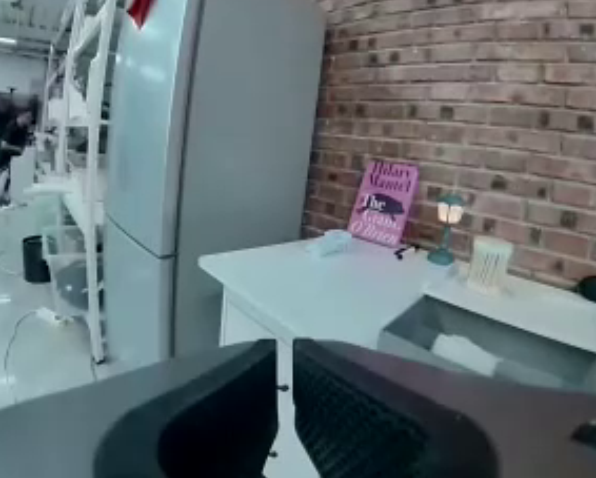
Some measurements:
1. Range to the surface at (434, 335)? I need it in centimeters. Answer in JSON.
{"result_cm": 42.8}
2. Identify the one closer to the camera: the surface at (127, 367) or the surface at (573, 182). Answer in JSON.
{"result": "surface at (573, 182)"}
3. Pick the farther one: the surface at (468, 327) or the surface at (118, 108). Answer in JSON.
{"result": "surface at (118, 108)"}
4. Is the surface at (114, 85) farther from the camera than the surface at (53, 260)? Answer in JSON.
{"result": false}
